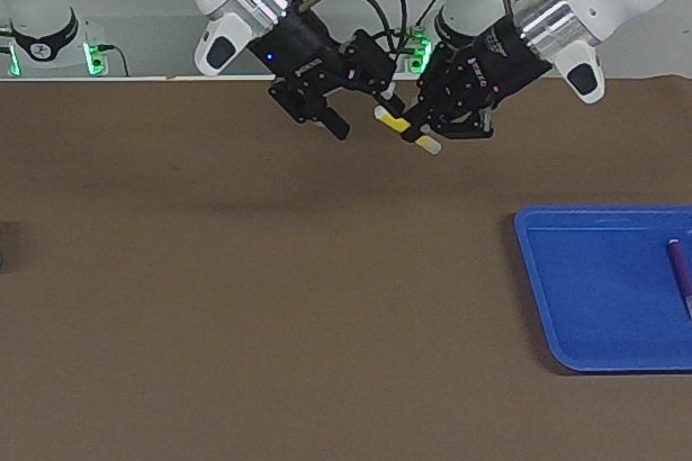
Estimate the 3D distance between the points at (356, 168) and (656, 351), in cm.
50.2
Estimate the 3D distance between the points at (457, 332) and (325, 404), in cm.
21.6
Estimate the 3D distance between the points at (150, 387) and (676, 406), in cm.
69.0
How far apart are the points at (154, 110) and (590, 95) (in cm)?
72.4
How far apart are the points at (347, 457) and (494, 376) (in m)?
0.231
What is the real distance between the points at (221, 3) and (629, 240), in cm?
74.8
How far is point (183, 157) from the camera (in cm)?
113.7
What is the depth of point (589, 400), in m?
0.902
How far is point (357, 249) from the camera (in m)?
1.039
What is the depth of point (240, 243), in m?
1.042
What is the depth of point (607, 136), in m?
1.173
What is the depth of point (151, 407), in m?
0.895
